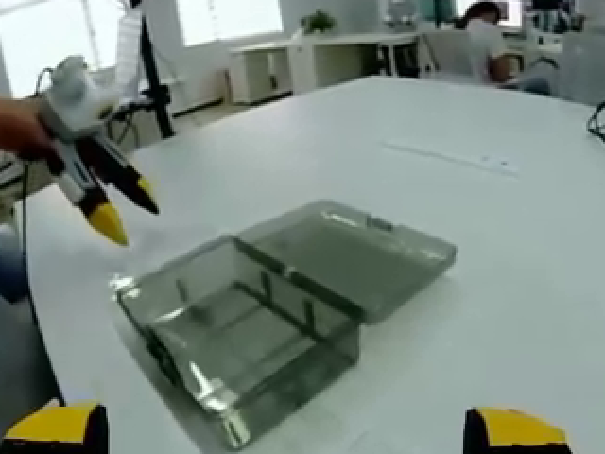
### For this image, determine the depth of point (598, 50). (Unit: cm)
approximately 79.4 centimeters

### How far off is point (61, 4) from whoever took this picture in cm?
approximately 363.4 centimeters

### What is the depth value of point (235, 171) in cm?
approximately 64.3 centimeters

